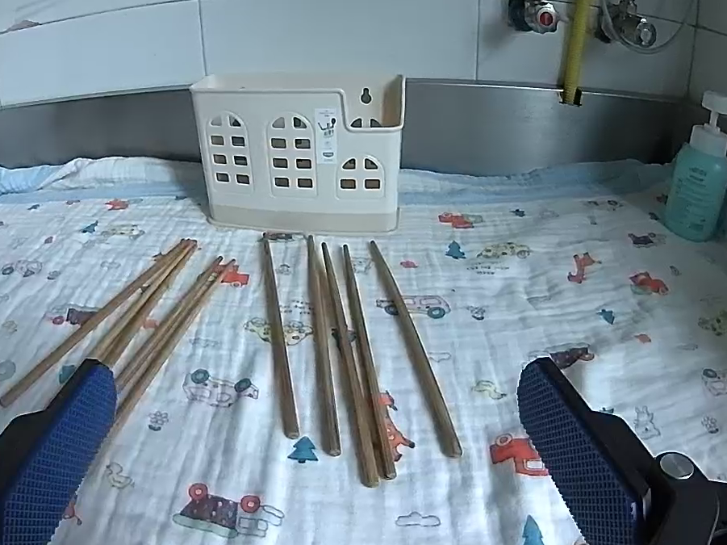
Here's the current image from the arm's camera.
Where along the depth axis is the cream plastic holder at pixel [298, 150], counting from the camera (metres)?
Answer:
0.439
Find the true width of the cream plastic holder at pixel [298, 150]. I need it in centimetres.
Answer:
18.7
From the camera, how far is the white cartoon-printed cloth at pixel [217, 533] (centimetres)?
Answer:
21.3
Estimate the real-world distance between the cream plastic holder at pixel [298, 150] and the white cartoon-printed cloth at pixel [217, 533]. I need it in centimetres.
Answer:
31.9
